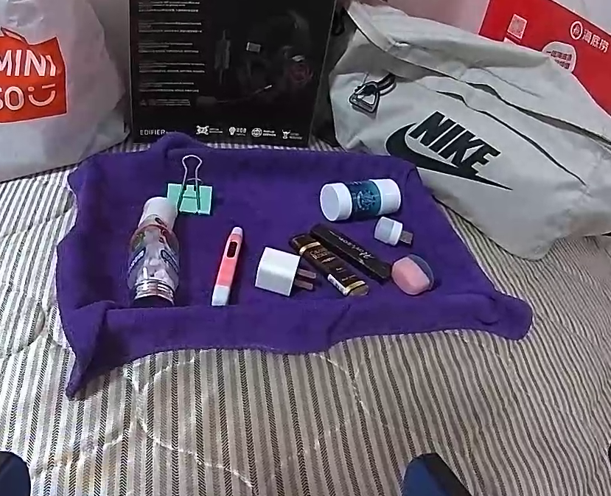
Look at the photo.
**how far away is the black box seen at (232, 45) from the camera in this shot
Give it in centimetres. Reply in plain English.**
The black box seen at (232, 45) has a depth from the camera of 45 centimetres.

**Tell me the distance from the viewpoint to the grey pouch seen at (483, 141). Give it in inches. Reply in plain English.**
Measured from the camera, the grey pouch seen at (483, 141) is 18 inches away.

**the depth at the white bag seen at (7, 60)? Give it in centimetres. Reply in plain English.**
The white bag seen at (7, 60) has a depth from the camera of 32 centimetres.

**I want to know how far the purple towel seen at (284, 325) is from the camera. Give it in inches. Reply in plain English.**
The depth of the purple towel seen at (284, 325) is 12 inches.

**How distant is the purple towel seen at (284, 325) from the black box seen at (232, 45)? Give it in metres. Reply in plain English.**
The estimated distance from the purple towel seen at (284, 325) to the black box seen at (232, 45) is 0.31 metres.

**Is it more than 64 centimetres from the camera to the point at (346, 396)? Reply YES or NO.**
NO

